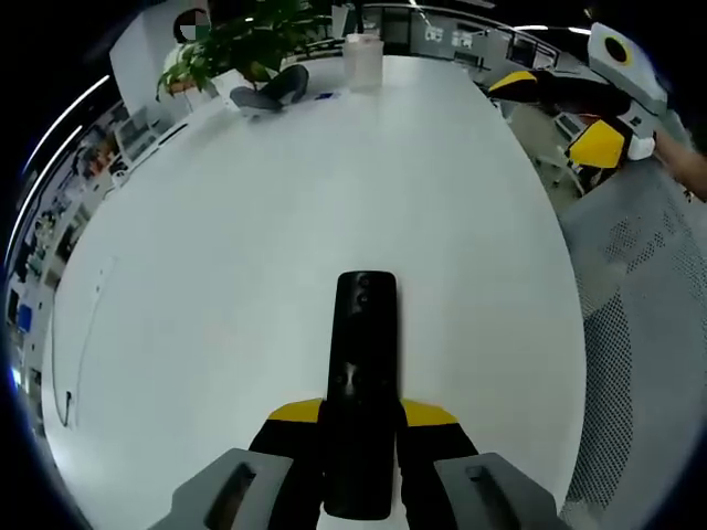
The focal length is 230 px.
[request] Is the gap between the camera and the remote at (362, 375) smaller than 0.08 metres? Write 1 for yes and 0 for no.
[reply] 0
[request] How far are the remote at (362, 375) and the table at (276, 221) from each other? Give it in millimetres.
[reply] 155 millimetres
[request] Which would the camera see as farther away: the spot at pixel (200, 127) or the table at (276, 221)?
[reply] The spot at pixel (200, 127)
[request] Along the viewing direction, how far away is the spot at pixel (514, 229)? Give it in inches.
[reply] 7.2 inches
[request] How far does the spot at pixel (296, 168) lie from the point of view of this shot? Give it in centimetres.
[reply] 23.3 centimetres
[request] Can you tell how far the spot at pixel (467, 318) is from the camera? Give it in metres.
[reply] 0.148 metres
